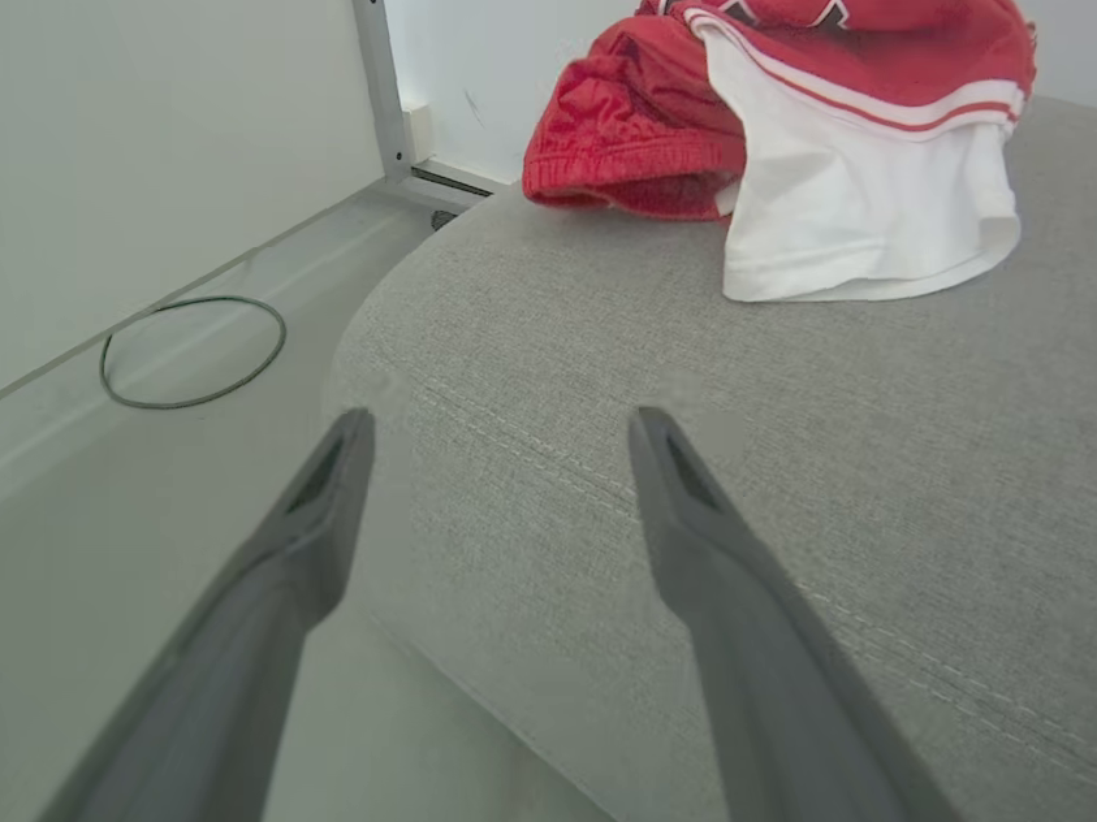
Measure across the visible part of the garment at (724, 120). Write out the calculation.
Real size ≈ 19.5 cm
Edge pixels: (541, 120), (1016, 120)
Size in pixels = 1016 - 541 = 475 px
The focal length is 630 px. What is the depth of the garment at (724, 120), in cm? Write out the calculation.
Depth = focal length × real size / size in pixels = 630 × 19.5 / 475 = 25.9 cm
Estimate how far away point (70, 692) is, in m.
0.496
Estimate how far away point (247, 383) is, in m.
0.797
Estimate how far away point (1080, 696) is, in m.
0.170
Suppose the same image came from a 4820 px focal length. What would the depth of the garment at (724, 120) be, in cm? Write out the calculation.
Depth = focal length × real size / size in pixels = 4820 × 19.5 / 475 = 197.9 cm
